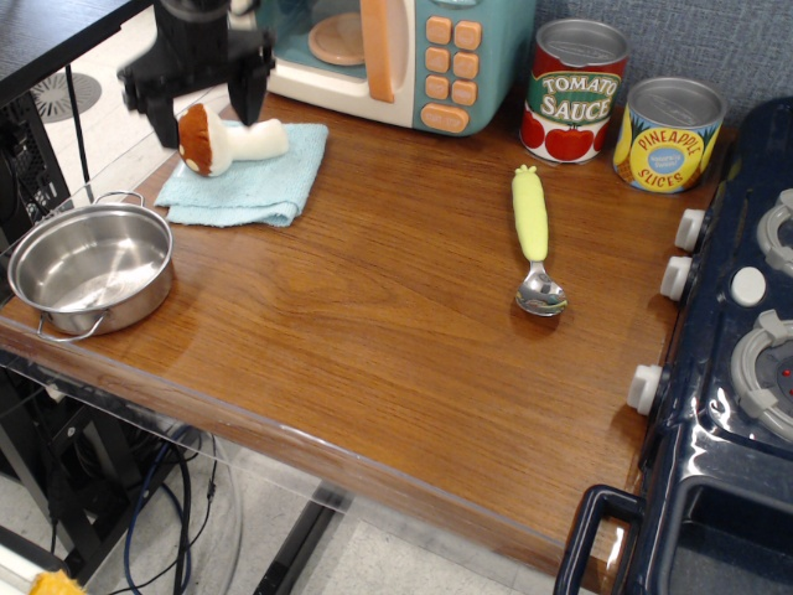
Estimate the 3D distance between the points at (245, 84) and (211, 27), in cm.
6.0
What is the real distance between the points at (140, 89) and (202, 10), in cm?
7.3
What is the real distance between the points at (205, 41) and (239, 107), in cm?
8.3
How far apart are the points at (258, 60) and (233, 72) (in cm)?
1.8
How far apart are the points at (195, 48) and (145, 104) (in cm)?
5.2
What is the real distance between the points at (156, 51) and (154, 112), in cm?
3.7
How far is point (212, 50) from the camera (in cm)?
45.5
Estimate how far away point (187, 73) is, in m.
0.46
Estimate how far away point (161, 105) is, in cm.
46.6
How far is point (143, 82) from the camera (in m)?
0.45
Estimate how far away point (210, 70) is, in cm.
46.4
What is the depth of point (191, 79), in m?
0.48
